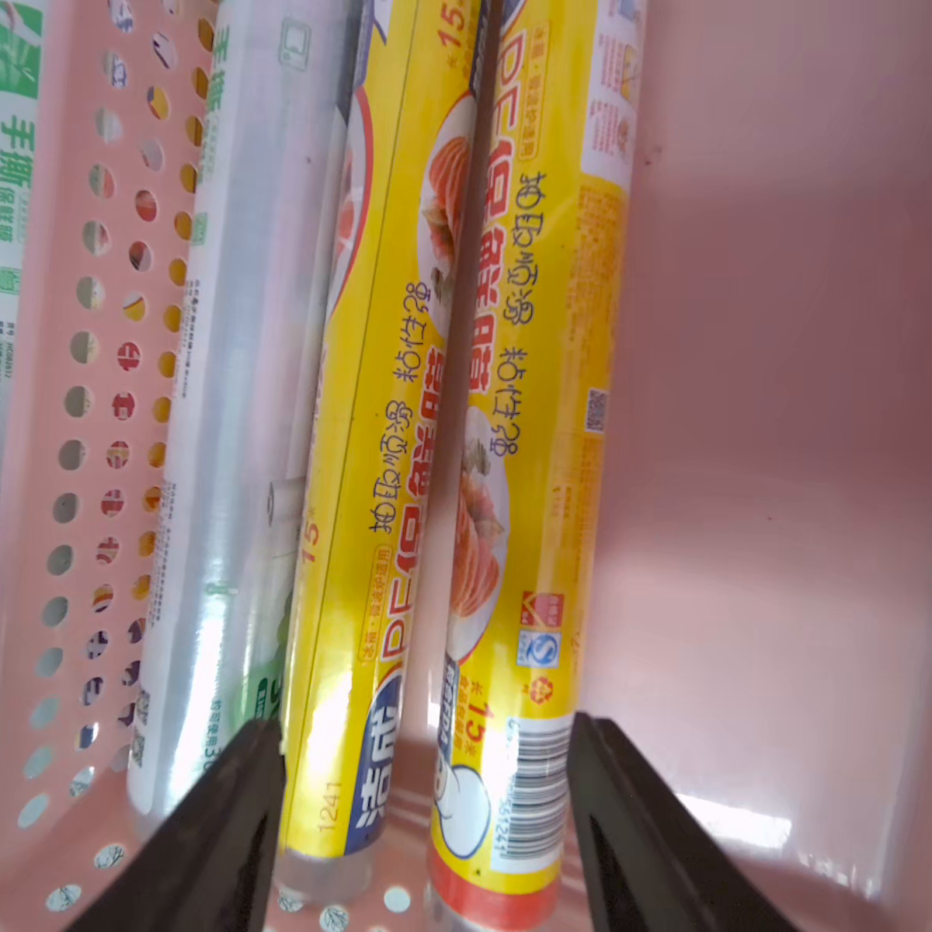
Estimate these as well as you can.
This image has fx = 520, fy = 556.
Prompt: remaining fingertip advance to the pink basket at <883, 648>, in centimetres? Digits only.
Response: 4.6

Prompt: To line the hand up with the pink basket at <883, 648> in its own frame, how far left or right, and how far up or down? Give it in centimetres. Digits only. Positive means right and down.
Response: (12.8, 2.1)

